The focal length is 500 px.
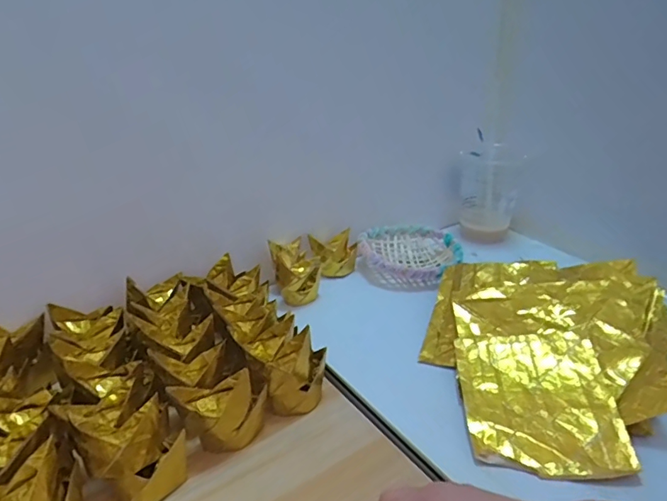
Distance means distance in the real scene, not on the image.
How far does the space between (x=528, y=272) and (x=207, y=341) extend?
0.332 metres

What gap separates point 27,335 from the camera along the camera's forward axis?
43.7cm

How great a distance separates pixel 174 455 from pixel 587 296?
38.1 centimetres

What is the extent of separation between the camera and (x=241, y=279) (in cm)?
52.2

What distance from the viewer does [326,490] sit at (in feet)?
1.177

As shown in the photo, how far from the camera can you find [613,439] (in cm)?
35.9

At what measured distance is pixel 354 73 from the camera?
71.3 centimetres

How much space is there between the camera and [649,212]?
505 millimetres

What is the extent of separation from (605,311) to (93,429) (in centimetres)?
42.7

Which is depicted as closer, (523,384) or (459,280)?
(523,384)

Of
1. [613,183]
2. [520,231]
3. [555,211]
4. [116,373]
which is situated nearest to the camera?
[116,373]

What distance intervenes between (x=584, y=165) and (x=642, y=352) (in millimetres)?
193

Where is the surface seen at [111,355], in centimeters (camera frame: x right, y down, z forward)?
(-18.5, 8.7, 41.3)

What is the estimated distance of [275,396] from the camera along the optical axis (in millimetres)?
407

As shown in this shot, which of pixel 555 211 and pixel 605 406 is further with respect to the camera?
pixel 555 211

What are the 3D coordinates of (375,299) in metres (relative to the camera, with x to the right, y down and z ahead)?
(0.049, 0.056, 0.570)

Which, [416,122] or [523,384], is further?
[416,122]

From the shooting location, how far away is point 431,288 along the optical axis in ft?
1.892

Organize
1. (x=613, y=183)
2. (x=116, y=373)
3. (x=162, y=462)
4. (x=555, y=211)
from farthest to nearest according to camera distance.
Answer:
(x=555, y=211) > (x=613, y=183) > (x=116, y=373) > (x=162, y=462)

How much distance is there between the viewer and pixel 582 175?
1.704 feet

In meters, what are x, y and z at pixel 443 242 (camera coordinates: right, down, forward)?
(0.143, -0.010, 0.644)

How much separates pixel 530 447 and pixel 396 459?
9.8 cm

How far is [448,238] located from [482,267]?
4.13 inches
